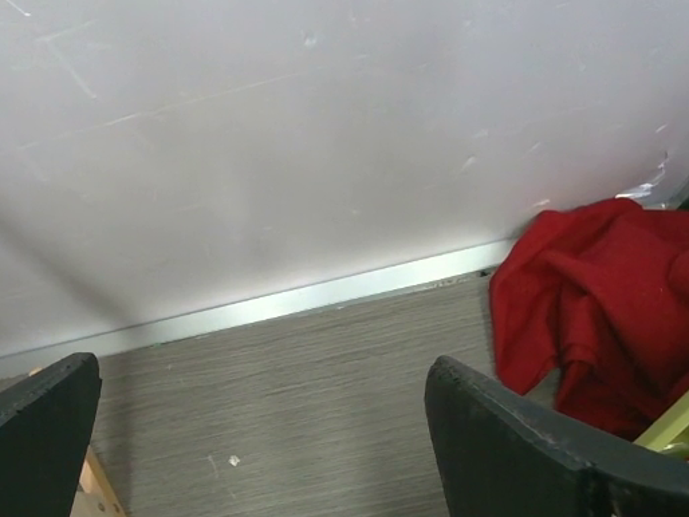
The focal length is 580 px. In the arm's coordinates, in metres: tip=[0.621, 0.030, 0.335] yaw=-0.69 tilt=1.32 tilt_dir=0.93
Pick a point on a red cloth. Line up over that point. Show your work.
Red cloth: pixel (641, 295)
Where the gripper would land: (344, 500)
Error right in the picture: about 0.206 m
Error up in the picture: about 0.113 m
Picture right, in the arm's axes = (cos(yaw), sin(yaw)) = (cos(-0.69), sin(-0.69)) = (0.771, -0.637)
Picture up, in the arm's axes = (-sin(yaw), cos(yaw)) = (0.637, 0.771)
Move = error right * picture right + error up * picture up = 0.206 * (0.771, -0.637) + 0.113 * (0.637, 0.771) = (0.231, -0.044) m
Goal = tip + move = (0.621, 0.030) + (0.231, -0.044) = (0.852, -0.014) m
Length of the move = sqrt(0.231^2 + (-0.044)^2) = 0.235 m
Lined up already (within 0.02 m)? 0.235 >= 0.02, so no
